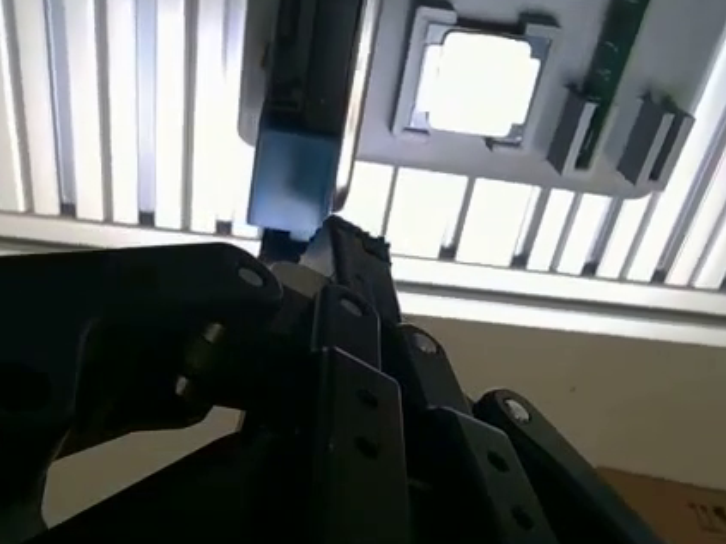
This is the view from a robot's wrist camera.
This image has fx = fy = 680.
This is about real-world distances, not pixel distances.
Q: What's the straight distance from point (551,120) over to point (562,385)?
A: 115.8 cm
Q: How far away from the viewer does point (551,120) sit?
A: 32.0 cm
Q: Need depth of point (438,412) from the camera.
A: 9.9 cm
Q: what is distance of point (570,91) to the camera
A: 31.1 cm
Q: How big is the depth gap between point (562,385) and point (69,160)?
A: 106.5 cm
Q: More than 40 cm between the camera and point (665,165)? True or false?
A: false
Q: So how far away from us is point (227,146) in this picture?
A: 32.8 cm
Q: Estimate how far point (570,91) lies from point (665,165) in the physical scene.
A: 5.4 cm
